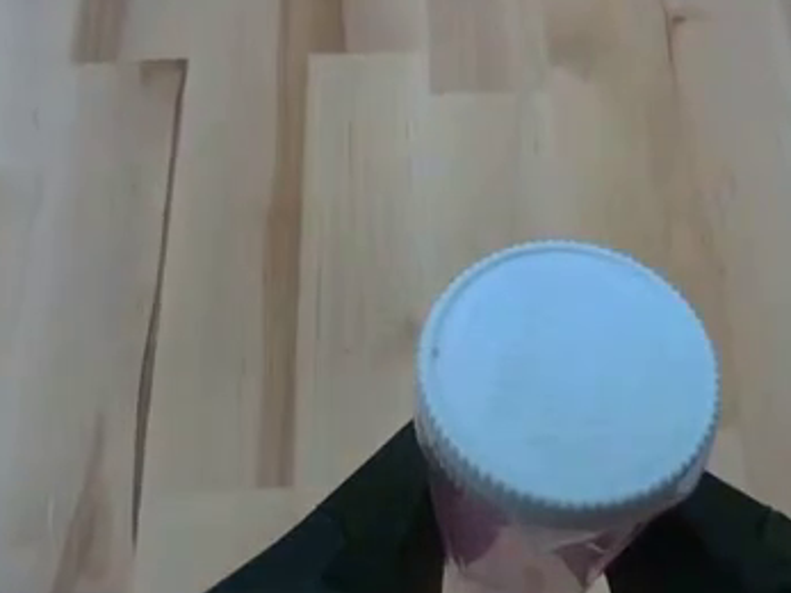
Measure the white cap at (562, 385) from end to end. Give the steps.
True size ≈ 2.7 cm
Endpoints: (418, 385), (716, 385)
Apparent size = 716 - 418 = 298 px
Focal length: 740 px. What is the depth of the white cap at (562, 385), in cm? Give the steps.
Distance = focal length × true size / apparent size = 740 × 2.7 / 298 = 6.7 cm
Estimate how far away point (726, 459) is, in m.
0.214
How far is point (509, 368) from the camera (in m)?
0.068
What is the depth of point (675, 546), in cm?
7.4
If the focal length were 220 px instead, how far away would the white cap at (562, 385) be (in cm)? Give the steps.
Distance = focal length × true size / apparent size = 220 × 2.7 / 298 = 2.0 cm
